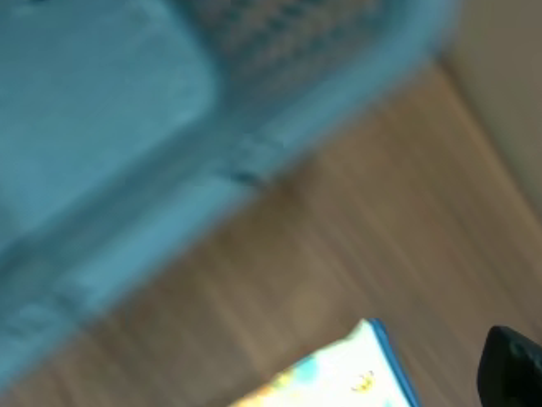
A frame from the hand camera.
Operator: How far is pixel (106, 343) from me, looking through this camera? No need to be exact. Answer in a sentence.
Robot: The range from the camera to pixel (106, 343) is 0.46 m.
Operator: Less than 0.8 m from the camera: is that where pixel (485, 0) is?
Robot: Yes.
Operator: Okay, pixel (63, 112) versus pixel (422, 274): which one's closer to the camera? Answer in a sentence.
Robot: Of pixel (63, 112) and pixel (422, 274), the lower depth value goes to pixel (63, 112).
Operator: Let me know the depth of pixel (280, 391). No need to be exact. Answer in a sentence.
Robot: In this image, the depth of pixel (280, 391) is roughly 0.50 m.
